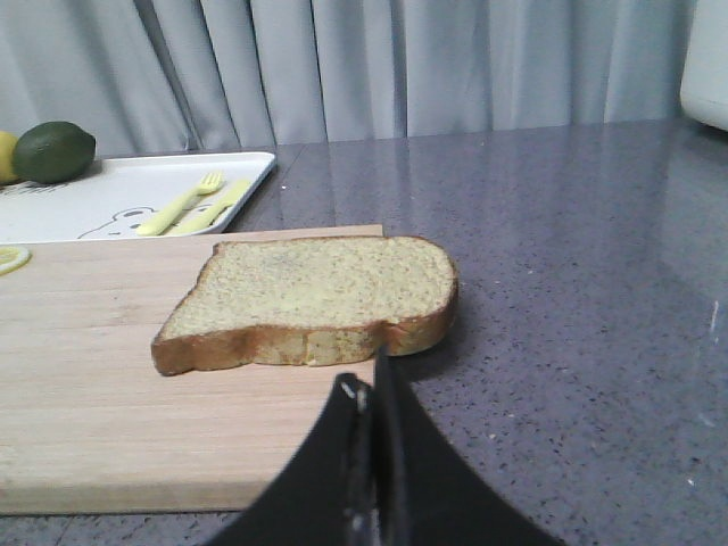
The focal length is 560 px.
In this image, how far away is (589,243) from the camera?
39.4 centimetres

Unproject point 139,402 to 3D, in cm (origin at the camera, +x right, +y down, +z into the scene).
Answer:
(-9.5, 6.1, 24.2)

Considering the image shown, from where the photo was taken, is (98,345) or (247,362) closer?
(247,362)

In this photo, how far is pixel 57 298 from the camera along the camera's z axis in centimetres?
34.0

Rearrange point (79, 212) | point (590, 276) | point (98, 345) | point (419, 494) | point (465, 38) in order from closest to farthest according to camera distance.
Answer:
1. point (419, 494)
2. point (98, 345)
3. point (590, 276)
4. point (79, 212)
5. point (465, 38)

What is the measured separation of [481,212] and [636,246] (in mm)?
124

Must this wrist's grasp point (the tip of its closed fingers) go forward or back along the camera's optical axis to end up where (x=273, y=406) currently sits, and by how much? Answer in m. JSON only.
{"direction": "forward", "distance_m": 0.115}

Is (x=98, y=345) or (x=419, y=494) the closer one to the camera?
(x=419, y=494)

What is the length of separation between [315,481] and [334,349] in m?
0.18

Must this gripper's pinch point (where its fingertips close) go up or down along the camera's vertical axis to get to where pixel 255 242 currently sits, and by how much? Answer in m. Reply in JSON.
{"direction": "up", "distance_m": 0.043}

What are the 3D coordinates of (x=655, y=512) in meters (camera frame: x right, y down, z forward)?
(0.100, 0.085, 0.191)

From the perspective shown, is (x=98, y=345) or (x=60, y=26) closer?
(x=98, y=345)

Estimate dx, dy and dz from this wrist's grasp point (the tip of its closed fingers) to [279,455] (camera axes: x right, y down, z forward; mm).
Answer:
(-33, 40, 89)

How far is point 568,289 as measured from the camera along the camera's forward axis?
13.23 inches

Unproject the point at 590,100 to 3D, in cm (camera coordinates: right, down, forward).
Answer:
(29.6, -20.4, 72.4)

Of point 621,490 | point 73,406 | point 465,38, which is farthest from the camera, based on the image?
point 465,38

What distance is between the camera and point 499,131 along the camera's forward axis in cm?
73.3

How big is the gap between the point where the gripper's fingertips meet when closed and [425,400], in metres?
0.14

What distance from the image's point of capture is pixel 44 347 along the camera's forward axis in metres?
0.29

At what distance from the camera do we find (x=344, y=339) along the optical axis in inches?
9.78

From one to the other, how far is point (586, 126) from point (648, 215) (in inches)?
12.69

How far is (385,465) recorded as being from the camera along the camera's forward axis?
8.6 centimetres

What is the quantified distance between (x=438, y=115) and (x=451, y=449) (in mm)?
703

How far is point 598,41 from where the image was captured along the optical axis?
0.69 metres

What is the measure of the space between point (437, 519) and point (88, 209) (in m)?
0.56

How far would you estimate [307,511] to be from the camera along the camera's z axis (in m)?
0.07

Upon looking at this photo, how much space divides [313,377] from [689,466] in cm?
14.9
